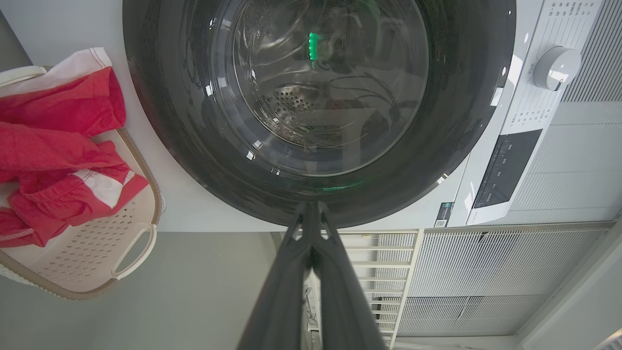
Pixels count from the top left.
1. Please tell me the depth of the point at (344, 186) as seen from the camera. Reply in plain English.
The point at (344, 186) sits 433mm from the camera.
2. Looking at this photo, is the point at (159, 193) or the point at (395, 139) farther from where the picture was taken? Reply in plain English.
Of the point at (159, 193) and the point at (395, 139), the more distant from the viewpoint is the point at (159, 193).
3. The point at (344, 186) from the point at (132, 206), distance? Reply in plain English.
In the real scene, the point at (344, 186) and the point at (132, 206) are separated by 409mm, point to point.
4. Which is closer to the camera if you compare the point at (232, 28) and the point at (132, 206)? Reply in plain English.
Of the point at (232, 28) and the point at (132, 206), the shallower in depth is the point at (232, 28).
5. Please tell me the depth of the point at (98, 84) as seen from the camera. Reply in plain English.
Seen from the camera, the point at (98, 84) lies at a depth of 290mm.
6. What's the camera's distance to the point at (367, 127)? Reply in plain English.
From where the picture was taken, the point at (367, 127) is about 394mm away.
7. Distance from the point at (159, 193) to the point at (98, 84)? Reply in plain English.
From the point at (98, 84) to the point at (159, 193) it is 217mm.
